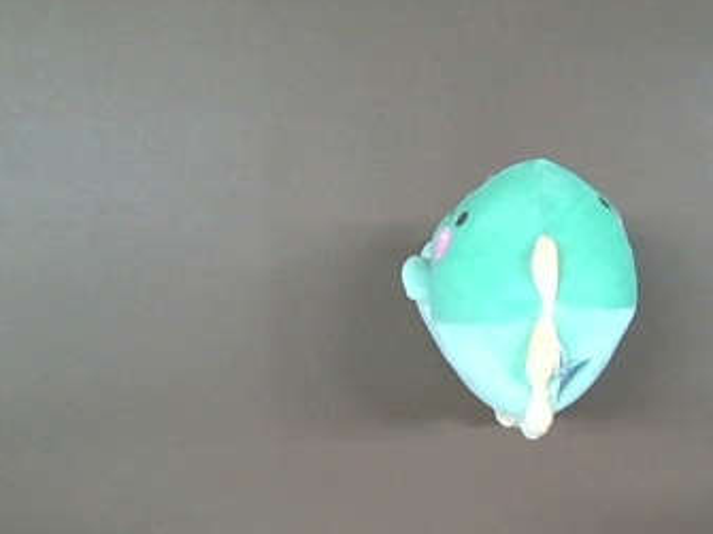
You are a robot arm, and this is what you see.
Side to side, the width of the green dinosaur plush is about 108 millimeters.
